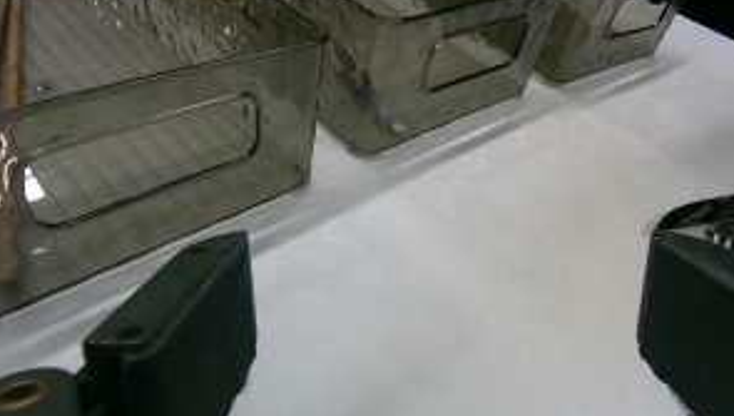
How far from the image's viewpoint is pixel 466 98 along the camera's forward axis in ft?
1.033

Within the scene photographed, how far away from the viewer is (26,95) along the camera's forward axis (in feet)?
0.923

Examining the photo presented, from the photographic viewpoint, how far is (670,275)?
0.280ft

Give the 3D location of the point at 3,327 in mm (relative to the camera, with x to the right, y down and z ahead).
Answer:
(-122, 40, 189)

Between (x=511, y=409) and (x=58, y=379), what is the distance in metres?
0.162

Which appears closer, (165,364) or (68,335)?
(165,364)

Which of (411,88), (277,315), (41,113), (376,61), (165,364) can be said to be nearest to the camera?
(165,364)

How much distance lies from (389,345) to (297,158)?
0.307ft

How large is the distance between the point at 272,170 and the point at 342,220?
39 mm

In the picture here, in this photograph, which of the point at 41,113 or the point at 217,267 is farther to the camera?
the point at 41,113

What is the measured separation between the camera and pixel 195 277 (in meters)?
0.083

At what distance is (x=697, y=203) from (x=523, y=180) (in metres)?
0.094

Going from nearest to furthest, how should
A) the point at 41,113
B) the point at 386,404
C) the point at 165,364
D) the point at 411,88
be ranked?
the point at 165,364, the point at 41,113, the point at 386,404, the point at 411,88

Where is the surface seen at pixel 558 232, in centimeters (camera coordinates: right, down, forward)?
(9.7, 1.3, 26.5)

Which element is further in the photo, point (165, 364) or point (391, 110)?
point (391, 110)

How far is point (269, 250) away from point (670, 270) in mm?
172

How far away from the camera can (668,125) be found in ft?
1.199

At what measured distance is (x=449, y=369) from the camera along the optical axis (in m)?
0.199

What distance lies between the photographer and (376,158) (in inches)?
11.42

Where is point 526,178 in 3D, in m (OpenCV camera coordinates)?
(0.089, -0.017, 0.296)

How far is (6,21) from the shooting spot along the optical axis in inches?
12.73

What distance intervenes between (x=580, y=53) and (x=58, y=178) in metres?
0.320

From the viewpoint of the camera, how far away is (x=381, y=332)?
208 millimetres
